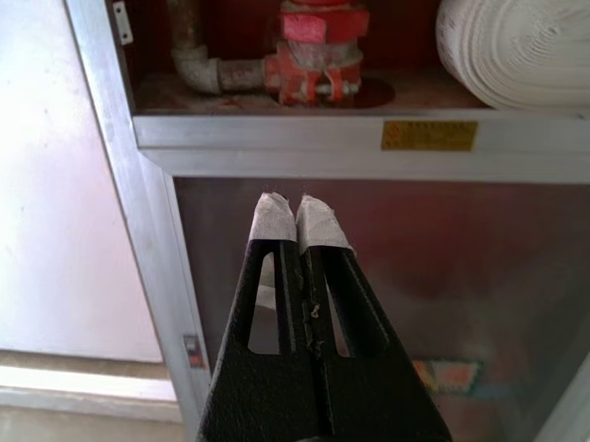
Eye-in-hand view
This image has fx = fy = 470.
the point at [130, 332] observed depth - 108.4 centimeters
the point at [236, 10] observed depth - 58.9 centimeters
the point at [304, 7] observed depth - 47.9 centimeters
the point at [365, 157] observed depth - 51.7 centimeters
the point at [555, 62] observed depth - 48.4 centimeters
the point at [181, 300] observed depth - 68.2 centimeters
